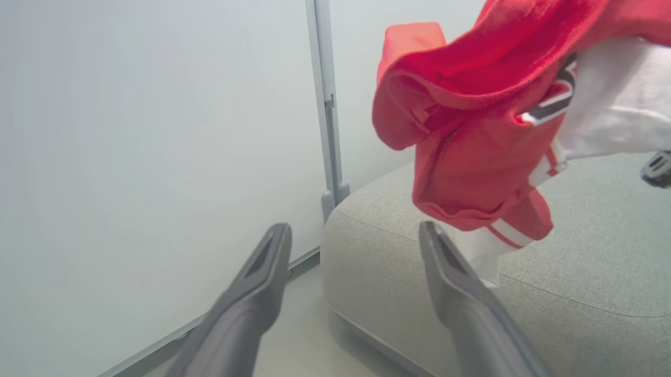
What depth would a depth sensor at the camera report for point (x=210, y=256)? [centimetres] Leave out the unit.
74.5

I need the actual distance from point (x=413, y=129) to point (x=662, y=125), not the on-screen one. [centimetres] Leave out the unit.
10.6

depth of point (x=413, y=129)
[centimetres] Leave out the unit.
13.7

What depth would a depth sensor at the camera report for point (x=48, y=190)? [centimetres] Leave out the unit.
52.1

Depth of point (x=245, y=237) from the viewer? [centimetres] Leave out the unit.
80.0

what is distance of point (x=662, y=125) to the camera
[centimetres] Leave out the unit.
12.1

Which lies at a shorter distance from the camera: point (x=651, y=72) or point (x=48, y=372)?
point (x=651, y=72)

